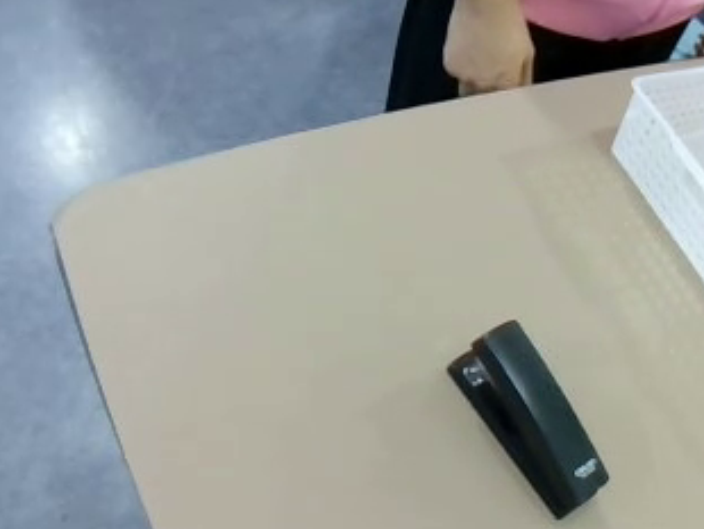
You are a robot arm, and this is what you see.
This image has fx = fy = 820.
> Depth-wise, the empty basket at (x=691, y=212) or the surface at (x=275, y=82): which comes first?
the empty basket at (x=691, y=212)
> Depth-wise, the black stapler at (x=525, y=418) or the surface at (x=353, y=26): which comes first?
the black stapler at (x=525, y=418)
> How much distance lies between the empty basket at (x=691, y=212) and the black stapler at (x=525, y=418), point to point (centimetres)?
approx. 23.3 centimetres
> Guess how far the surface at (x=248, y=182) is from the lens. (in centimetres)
approx. 57.5 centimetres
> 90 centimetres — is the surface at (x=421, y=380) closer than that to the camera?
yes
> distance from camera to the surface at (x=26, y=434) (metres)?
approx. 1.348 metres
